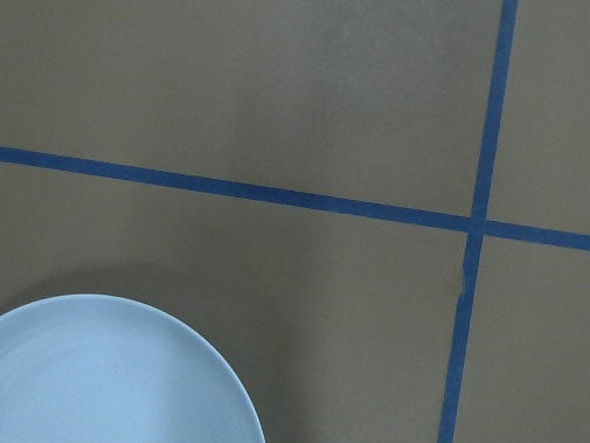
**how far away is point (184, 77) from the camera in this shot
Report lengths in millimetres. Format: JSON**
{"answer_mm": 365}

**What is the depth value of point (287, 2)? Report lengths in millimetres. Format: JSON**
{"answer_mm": 364}

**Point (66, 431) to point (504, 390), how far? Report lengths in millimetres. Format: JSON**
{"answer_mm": 285}

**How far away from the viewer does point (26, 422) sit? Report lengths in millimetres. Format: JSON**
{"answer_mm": 356}

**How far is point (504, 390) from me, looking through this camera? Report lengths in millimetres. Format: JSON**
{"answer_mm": 346}

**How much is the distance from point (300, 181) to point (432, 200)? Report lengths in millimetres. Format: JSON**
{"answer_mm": 88}

